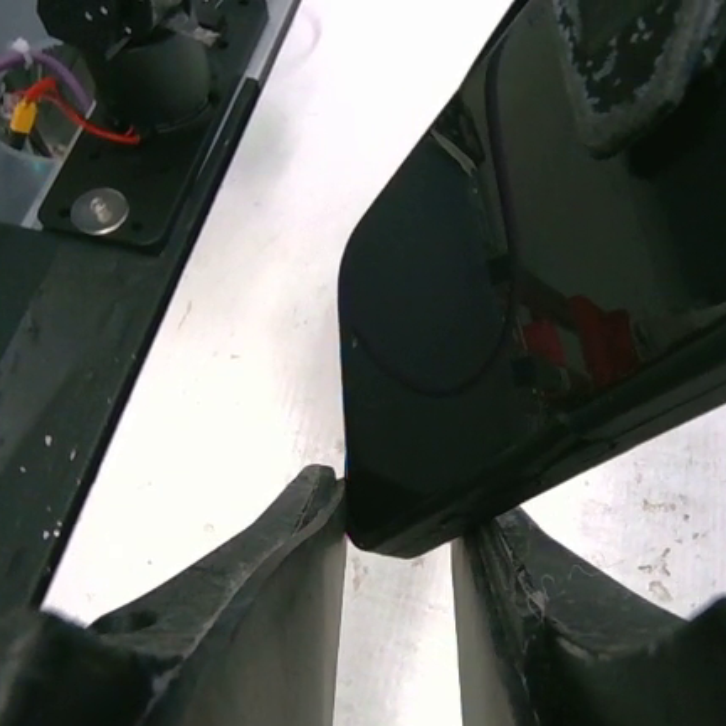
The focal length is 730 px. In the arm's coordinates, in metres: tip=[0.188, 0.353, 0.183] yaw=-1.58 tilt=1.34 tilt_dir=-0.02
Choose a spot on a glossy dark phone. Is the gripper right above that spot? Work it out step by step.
Glossy dark phone: at (589, 286)
Going straight down, the gripper lands at: (398, 491)
Offset right in the image ≈ 0.020 m
Offset up in the image ≈ 0.000 m
Image right, in the arm's axes = (cos(yaw), sin(yaw)) = (cos(-1.58), sin(-1.58)) = (-0.009, -1.000)
Image up, in the arm's axes = (-sin(yaw), cos(yaw)) = (1.000, -0.009)
Move = offset right · image right + offset up · image up = 0.020 · (-0.009, -1.000) + 0.000 · (1.000, -0.009) = (0.000, -0.020) m
Goal = tip + move = (0.188, 0.353) + (0.000, -0.020) = (0.188, 0.333) m
Distance to move = √(0.000² + (-0.020)²) = 0.02000 m
Lined up (within 0.02 m)? 0.02000 ≥ 0.02, so no
